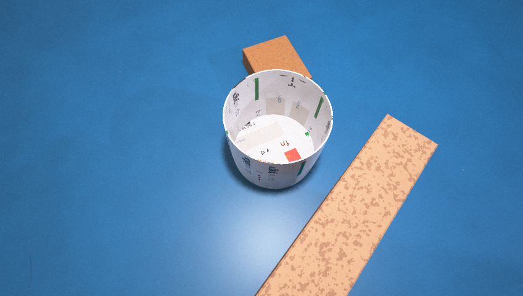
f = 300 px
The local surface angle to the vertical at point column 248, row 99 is 2°.
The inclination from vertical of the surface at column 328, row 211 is 90°.
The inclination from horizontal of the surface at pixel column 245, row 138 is 0°.
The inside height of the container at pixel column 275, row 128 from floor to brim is 0.067 metres.
